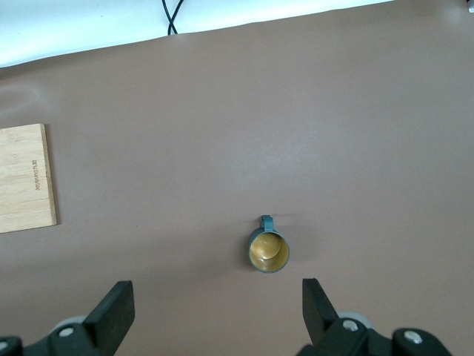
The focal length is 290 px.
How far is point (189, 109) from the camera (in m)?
0.670
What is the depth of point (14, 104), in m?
0.678
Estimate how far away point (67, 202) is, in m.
0.672
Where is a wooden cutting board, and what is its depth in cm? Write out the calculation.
Position in the image: (27, 200)
Opposite edges: (17, 126), (28, 228)
Size in the image = √((28 − 17)² + (228 − 126)²) = 103 px
True size ≈ 23.7 cm
Depth = focal length × true size ÷ size in the image = 290 × 23.7 ÷ 103 = 66.7 cm
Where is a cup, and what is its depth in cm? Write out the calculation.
Position in the image: (269, 248)
Opposite edges: (255, 230), (279, 269)
Size in the image = √((279 − 255)² + (269 − 230)²) = 46 px
True size ≈ 9.7 cm
Depth = focal length × true size ÷ size in the image = 290 × 9.7 ÷ 46 = 61.2 cm
